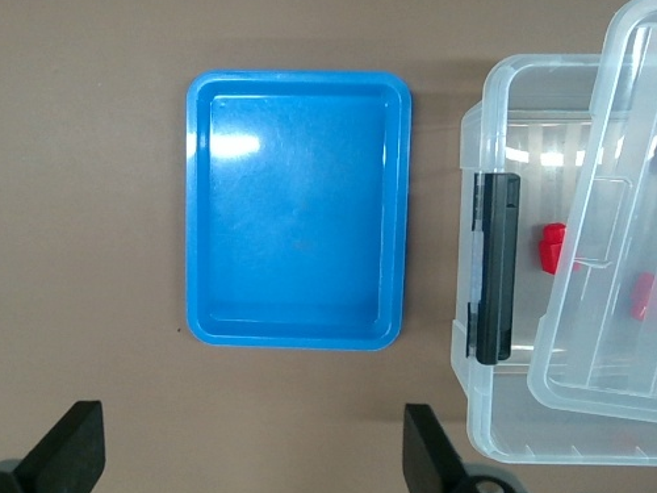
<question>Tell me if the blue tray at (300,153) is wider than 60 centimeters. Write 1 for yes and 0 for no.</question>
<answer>0</answer>
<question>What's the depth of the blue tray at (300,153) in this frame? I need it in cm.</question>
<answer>63.3 centimeters from the camera.</answer>
